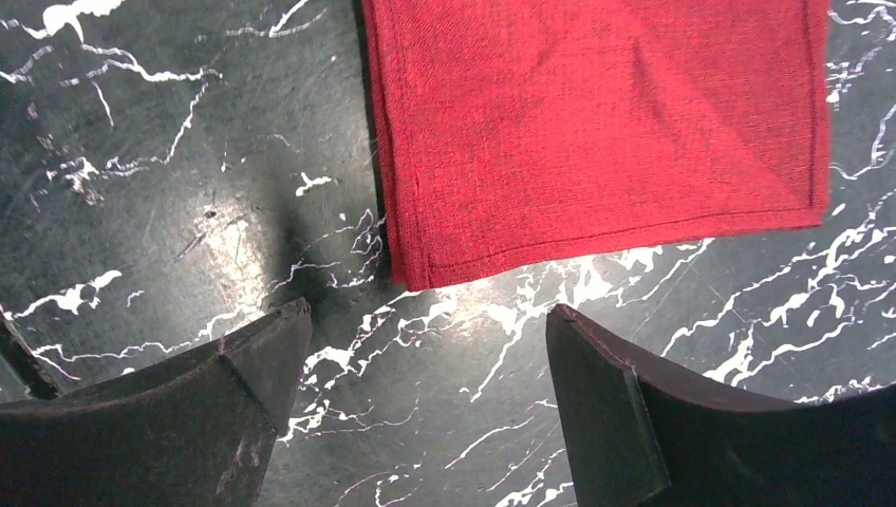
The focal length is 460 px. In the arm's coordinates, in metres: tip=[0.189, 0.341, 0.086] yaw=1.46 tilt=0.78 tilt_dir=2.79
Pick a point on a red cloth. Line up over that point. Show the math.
Red cloth: at (601, 126)
Spot straight below the gripper: (399, 281)
Error right in the picture ≈ 0.102 m
Error up in the picture ≈ 0.073 m
Picture right, in the arm's axes = (cos(yaw), sin(yaw)) = (cos(1.46), sin(1.46)) = (0.111, 0.994)
Picture up, in the arm's axes = (-sin(yaw), cos(yaw)) = (-0.994, 0.111)
Move = error right × picture right + error up × picture up = 0.102 × (0.111, 0.994) + 0.073 × (-0.994, 0.111) = (-0.061, 0.109) m
New position = tip + move = (0.189, 0.341) + (-0.061, 0.109) = (0.128, 0.450) m
Length of the move = √((-0.061)² + 0.109²) = 0.125 m
Lined up before the move (within 0.02 m)? 0.125 ≥ 0.02, so no
